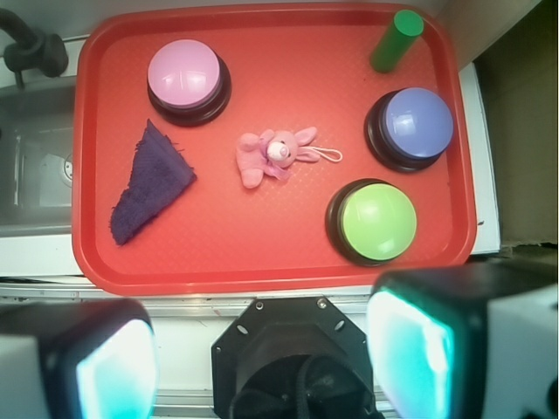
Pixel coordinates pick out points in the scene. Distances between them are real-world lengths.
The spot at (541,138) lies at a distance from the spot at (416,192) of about 13.8 centimetres.
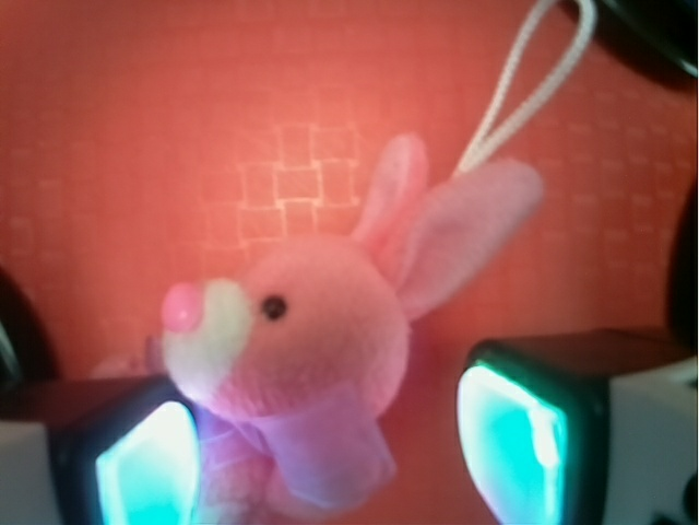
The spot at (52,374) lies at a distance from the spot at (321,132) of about 9.2 centimetres.
